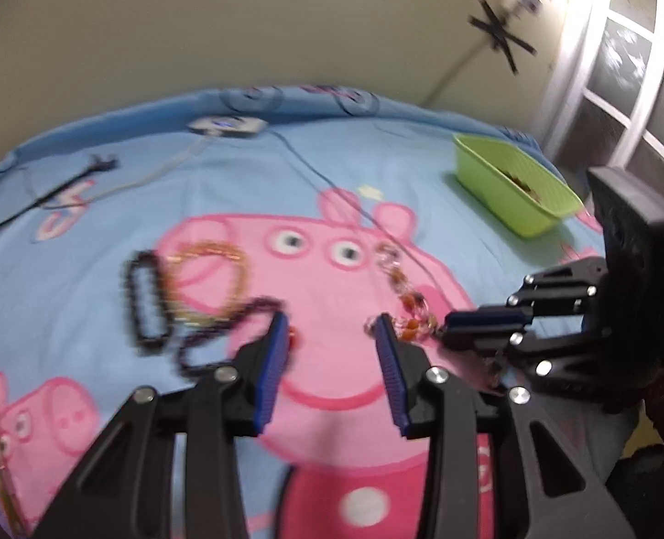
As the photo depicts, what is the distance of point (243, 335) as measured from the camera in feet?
0.515

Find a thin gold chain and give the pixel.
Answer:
(216, 282)

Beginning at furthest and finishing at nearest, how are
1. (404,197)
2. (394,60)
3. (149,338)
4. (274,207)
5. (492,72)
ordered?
(492,72)
(394,60)
(404,197)
(274,207)
(149,338)

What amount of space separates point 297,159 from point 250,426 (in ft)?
0.923

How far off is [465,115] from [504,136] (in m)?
0.107

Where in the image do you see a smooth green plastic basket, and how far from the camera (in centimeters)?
(509, 195), 25.2 centimeters

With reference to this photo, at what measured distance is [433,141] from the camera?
407mm

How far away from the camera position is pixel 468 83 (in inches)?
16.61

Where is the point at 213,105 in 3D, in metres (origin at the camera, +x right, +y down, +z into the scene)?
(-0.164, -0.224, 0.316)

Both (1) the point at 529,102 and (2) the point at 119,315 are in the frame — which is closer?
(2) the point at 119,315

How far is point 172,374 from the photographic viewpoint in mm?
131

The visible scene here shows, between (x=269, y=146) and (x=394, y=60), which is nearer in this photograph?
(x=269, y=146)

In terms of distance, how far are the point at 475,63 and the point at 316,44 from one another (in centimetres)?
32.2

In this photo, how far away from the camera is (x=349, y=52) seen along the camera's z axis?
1.098 feet

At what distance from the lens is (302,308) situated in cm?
17.6

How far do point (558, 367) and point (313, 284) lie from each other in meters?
0.161

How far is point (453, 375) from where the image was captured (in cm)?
7.6

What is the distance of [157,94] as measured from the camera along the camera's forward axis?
28.3 cm

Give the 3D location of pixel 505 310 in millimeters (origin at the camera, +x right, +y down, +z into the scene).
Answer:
(110, 28, 155)
